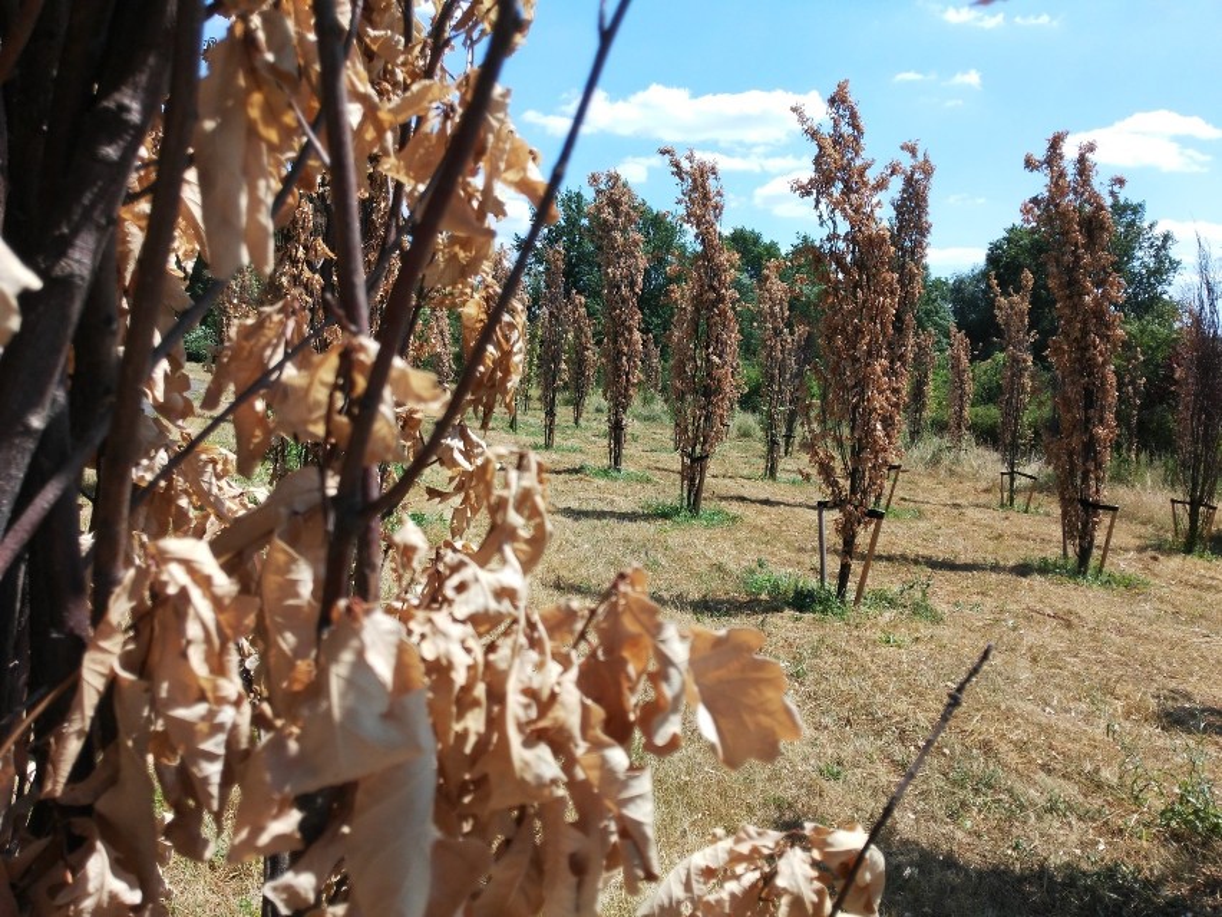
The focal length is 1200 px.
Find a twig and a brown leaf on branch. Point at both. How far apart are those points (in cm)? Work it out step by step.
Twig: at (224, 416), depth ≈ 56.9 cm
Brown leaf on branch: at (739, 696), depth ≈ 54.4 cm
Difference in the image plane ≈ 27.2 cm
Depth difference = 56.9 − 54.4 = 2.5 cm
Distance = √(difference in the image plane² + depth difference²) = √(27.2² + 2.5²) = 27.3 cm
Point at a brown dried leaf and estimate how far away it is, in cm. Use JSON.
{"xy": [95, 676], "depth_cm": 53.1}
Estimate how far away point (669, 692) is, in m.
0.53
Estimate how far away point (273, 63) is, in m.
0.52
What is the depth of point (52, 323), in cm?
53.9
